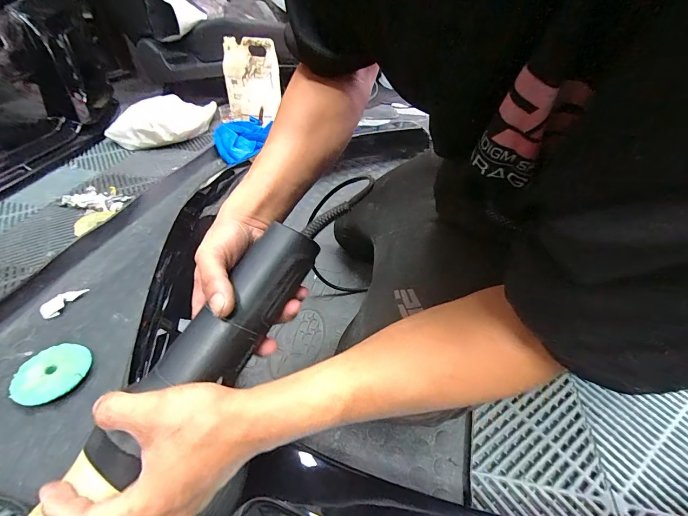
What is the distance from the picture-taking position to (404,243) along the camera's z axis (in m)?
0.503

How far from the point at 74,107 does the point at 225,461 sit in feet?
4.428

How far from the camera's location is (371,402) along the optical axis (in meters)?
0.240

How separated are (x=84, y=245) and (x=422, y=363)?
74.1cm

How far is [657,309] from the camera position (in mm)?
149

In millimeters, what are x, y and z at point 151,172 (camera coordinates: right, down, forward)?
(-580, -258, 1018)

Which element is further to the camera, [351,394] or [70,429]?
[70,429]

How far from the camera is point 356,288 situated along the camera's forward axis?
0.668 meters

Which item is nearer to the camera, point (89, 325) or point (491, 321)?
point (491, 321)

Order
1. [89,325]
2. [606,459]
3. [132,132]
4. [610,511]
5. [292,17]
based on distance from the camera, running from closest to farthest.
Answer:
[292,17] → [610,511] → [606,459] → [89,325] → [132,132]

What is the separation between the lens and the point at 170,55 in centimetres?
127.9

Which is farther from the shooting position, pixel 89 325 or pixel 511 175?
pixel 89 325

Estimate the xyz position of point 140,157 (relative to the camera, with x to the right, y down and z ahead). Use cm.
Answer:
(-65.7, -32.4, 109.1)

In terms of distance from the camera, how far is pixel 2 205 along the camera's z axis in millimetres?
855

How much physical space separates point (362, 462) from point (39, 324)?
0.585 meters

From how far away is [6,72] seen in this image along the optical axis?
112.2cm

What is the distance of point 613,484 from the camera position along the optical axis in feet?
1.397

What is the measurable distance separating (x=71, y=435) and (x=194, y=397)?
36.7 centimetres

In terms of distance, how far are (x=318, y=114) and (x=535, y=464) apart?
0.521 metres

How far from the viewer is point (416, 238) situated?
0.490 metres

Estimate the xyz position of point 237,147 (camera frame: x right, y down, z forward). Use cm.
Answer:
(-33.9, -35.2, 107.5)

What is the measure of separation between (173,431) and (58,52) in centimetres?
134.9

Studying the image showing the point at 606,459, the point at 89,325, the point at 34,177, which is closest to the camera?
the point at 606,459
